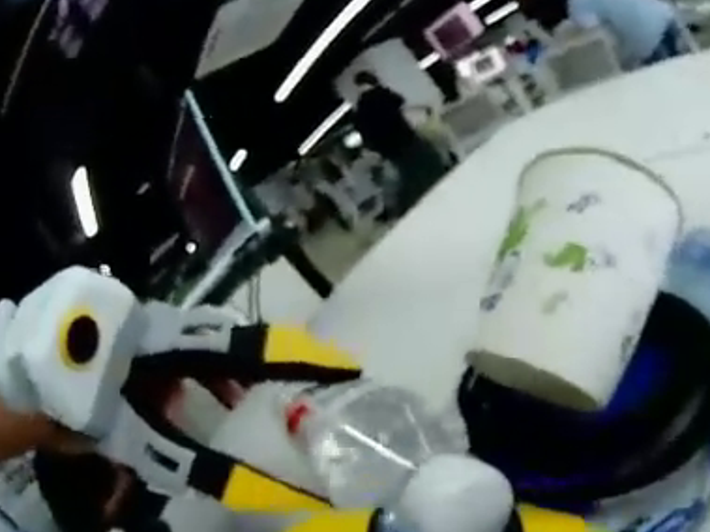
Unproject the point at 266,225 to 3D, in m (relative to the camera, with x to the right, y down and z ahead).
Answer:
(-0.125, -0.059, 0.553)

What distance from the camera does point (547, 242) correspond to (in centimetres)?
11.2

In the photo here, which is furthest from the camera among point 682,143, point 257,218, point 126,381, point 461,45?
point 461,45

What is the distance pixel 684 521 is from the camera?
0.06 metres

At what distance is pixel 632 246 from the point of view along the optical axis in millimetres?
102

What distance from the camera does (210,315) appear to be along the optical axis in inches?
8.22

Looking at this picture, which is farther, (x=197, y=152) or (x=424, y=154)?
(x=424, y=154)

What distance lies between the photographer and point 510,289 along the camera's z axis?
116mm

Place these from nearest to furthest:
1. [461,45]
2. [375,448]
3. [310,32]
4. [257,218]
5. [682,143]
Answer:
[375,448] → [682,143] → [257,218] → [461,45] → [310,32]

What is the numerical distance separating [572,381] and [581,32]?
2455mm

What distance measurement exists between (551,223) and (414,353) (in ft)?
0.59

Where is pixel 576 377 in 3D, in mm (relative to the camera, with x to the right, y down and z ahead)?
(61, 30, 95)

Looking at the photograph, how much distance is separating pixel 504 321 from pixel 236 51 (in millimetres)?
3776

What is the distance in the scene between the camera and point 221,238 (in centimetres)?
66.8

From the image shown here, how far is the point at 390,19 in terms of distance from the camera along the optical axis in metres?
4.51

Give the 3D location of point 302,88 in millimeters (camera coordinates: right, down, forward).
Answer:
(-776, -2337, 4861)

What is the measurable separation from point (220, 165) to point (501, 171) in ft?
1.32

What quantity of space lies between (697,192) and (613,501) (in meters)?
0.22

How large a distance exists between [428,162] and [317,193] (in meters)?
1.60

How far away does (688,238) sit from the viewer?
0.14 metres

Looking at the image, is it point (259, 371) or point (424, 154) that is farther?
point (424, 154)

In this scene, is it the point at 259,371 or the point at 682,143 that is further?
the point at 682,143

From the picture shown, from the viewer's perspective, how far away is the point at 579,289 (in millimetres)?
101
